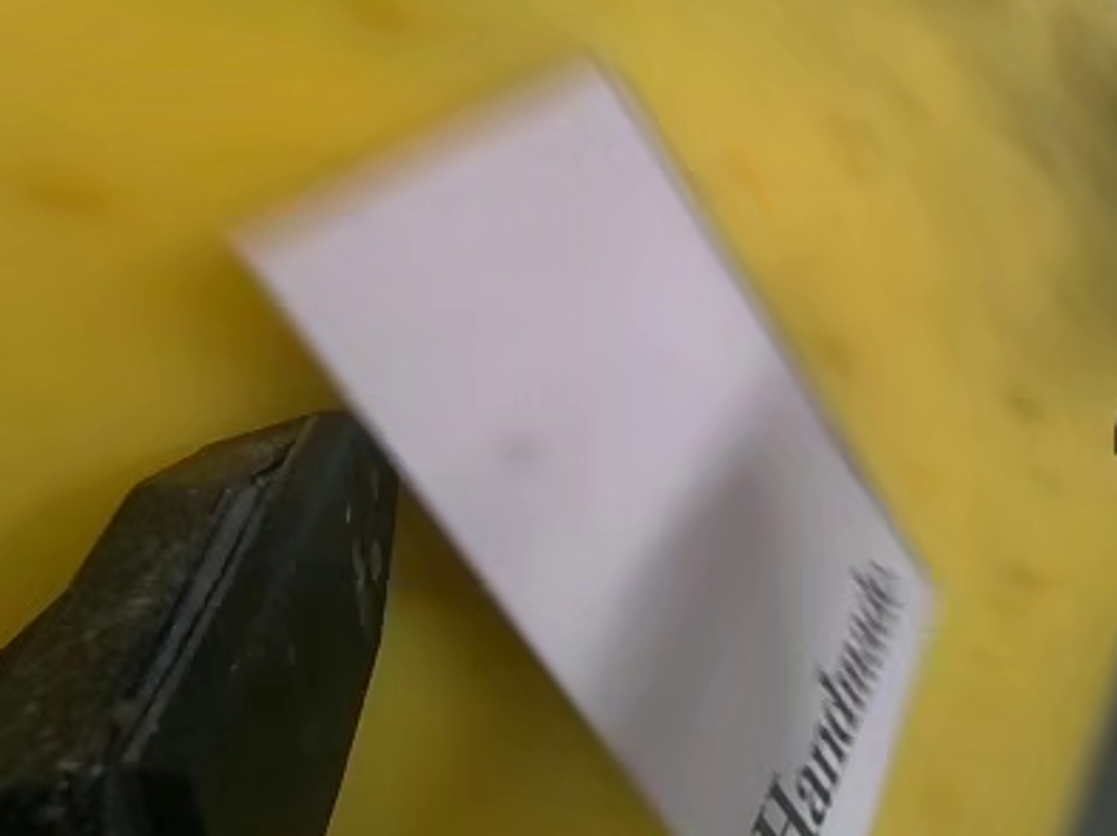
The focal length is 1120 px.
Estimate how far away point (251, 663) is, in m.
0.066
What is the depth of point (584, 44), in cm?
14.4
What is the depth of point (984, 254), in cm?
21.9
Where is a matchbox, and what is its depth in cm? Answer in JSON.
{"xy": [601, 655], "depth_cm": 9.4}
